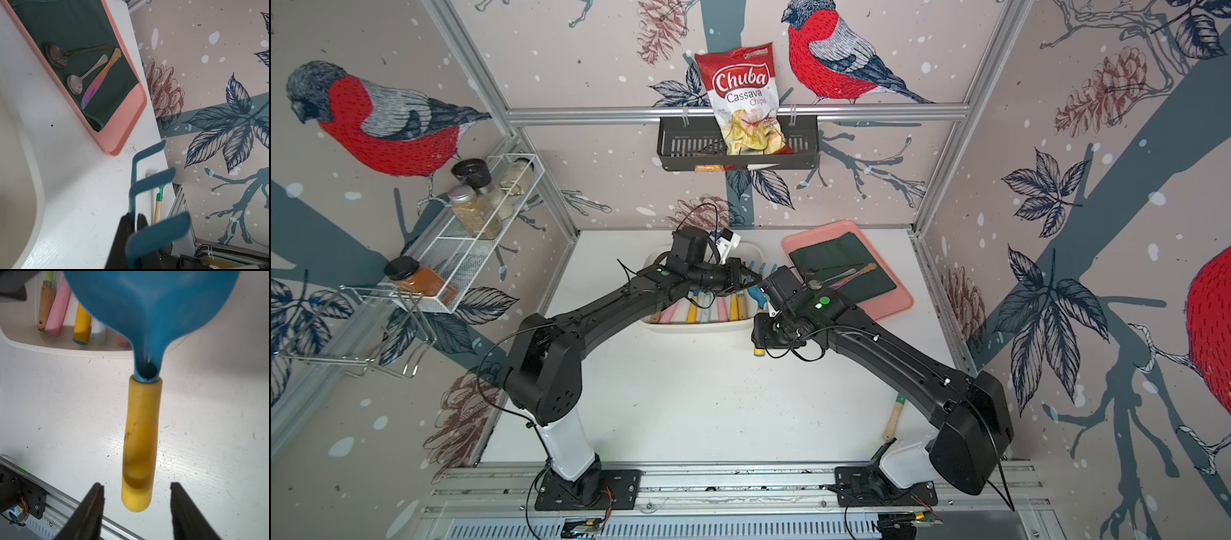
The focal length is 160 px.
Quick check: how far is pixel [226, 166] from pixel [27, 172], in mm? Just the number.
652

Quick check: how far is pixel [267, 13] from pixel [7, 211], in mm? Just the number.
687

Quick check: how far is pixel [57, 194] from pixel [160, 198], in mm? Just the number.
314

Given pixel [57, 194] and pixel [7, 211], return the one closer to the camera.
pixel [7, 211]

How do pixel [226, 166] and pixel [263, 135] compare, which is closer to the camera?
pixel [263, 135]

